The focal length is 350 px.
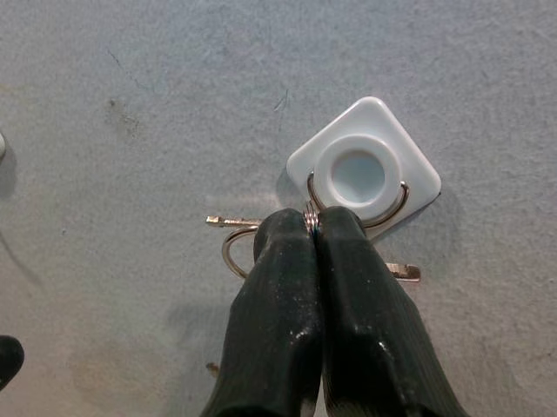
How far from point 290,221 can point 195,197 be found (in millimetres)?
66

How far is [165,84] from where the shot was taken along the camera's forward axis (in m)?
0.146

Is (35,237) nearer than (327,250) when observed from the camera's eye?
No

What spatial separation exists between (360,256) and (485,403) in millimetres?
95

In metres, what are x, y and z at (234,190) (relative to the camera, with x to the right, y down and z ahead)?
(-0.018, -0.005, 0.144)

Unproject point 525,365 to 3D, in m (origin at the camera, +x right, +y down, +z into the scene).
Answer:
(0.081, 0.053, 0.114)

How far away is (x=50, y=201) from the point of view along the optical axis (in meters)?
0.186

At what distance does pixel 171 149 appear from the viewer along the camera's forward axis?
152 mm

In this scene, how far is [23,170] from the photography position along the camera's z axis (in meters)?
0.190

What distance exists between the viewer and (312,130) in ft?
0.412

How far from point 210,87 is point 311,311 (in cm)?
10.7

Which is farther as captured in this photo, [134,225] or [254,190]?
[134,225]

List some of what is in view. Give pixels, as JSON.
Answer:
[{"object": "metal key ring", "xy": [312, 218]}]

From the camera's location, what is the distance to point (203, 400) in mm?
170

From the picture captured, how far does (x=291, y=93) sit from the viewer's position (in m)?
0.127

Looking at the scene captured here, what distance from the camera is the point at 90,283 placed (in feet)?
0.611

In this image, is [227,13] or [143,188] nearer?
[227,13]

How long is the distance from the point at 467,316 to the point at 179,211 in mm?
120
